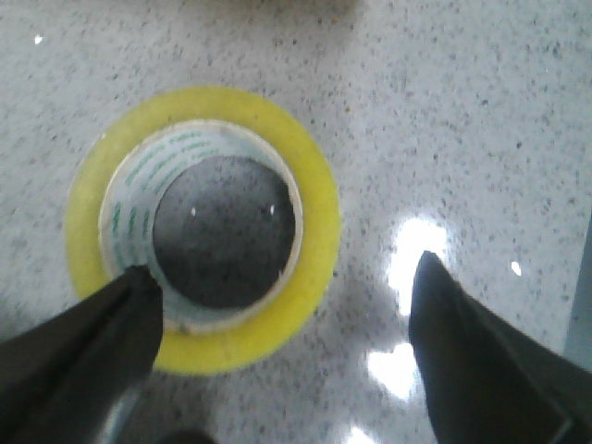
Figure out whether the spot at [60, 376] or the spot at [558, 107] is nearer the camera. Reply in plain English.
The spot at [60, 376] is nearer the lens.
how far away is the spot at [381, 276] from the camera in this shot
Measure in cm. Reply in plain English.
Approximately 21.7 cm.
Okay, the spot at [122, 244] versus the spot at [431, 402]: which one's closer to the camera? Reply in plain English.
The closer one is the spot at [431, 402].
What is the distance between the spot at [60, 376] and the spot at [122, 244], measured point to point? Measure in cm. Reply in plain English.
About 13.0 cm apart.
